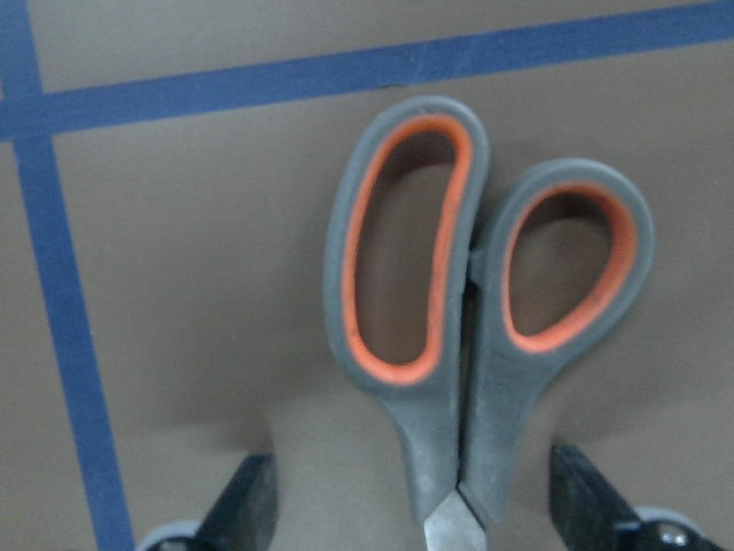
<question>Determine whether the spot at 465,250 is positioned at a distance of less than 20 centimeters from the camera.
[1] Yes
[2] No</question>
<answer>1</answer>
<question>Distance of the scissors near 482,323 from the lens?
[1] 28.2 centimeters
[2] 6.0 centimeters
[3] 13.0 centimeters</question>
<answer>3</answer>
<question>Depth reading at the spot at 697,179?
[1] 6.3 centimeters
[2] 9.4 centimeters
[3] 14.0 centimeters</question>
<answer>3</answer>
